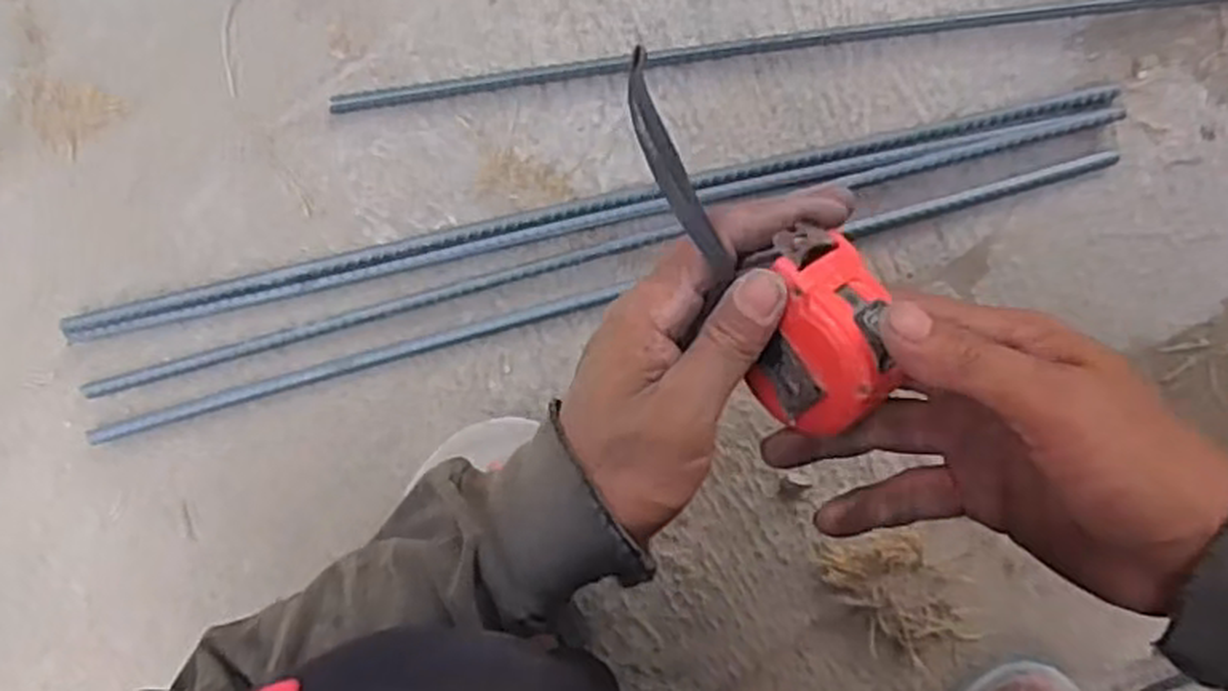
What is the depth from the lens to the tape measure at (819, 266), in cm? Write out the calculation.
Edges: (631, 54), (886, 400)
Real size across the view ≈ 15.6 cm
Size in pixels = √((886 − 631)² + (400 − 54)²) = 430 px
Focal length ≈ 910 px
Depth = focal length × real size / size in pixels = 910 × 15.6 / 430 = 33.0 cm
